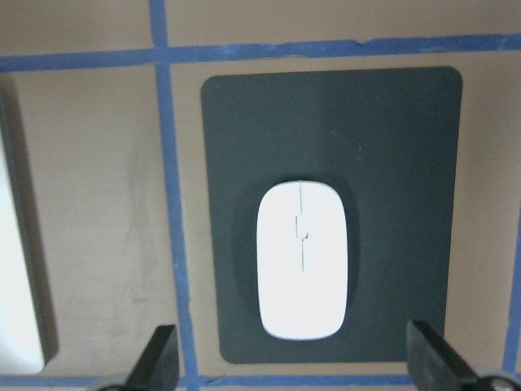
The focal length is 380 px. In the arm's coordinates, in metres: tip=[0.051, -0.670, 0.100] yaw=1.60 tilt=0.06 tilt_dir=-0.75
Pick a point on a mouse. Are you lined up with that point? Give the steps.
Mouse: at (301, 216)
Going straight down, the gripper lands at: (287, 268)
Offset right in the image ≈ 0.009 m
Offset up in the image ≈ 0.034 m
Image right, in the arm's axes = (cos(yaw), sin(yaw)) = (cos(1.60), sin(1.60)) = (-0.029, 1.000)
Image up, in the arm's axes = (-sin(yaw), cos(yaw)) = (-1.000, -0.029)
Move = offset right × image right + offset up × image up = 0.009 × (-0.029, 1.000) + 0.034 × (-1.000, -0.029) = (-0.034, 0.008) m
Target = tip + move = (0.051, -0.670) + (-0.034, 0.008) = (0.017, -0.662) m
Length of the move = √((-0.034)² + 0.008²) = 0.035 m
Lined up (within 0.02 m)? 0.035 ≥ 0.02, so no
